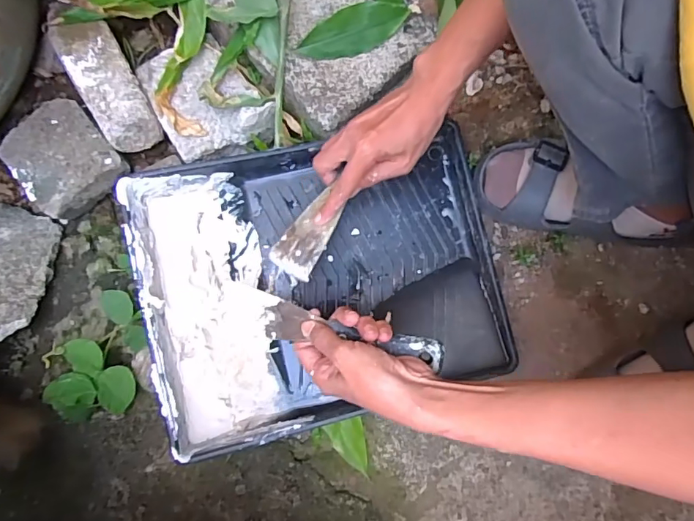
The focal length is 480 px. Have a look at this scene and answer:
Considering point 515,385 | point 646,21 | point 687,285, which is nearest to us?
point 646,21

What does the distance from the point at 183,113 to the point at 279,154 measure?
14.3 cm

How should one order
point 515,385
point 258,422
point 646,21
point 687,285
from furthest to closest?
point 687,285, point 258,422, point 515,385, point 646,21

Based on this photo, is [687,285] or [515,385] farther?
[687,285]

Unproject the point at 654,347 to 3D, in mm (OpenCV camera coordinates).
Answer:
(312, 89, 489)

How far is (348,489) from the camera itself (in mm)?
515

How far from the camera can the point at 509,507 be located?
50.7 cm

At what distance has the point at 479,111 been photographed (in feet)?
1.95

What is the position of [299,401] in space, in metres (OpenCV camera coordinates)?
(-0.049, 0.146, 0.498)

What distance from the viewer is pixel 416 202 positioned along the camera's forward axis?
533 millimetres

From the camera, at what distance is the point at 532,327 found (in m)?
0.55

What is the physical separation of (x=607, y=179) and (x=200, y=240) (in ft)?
1.33

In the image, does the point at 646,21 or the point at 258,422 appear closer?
the point at 646,21

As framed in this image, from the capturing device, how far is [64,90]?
0.61m

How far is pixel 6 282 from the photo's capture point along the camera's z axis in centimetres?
53.2

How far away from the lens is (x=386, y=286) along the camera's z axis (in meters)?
0.53

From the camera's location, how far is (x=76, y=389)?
19.33 inches

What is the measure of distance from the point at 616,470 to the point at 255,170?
406 millimetres

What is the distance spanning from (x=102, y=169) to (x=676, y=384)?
22.45 inches

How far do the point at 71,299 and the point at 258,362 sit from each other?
0.24 m

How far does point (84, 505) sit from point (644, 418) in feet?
1.74

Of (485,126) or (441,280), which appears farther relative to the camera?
(485,126)

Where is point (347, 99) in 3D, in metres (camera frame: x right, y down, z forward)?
(0.000, -0.168, 0.501)
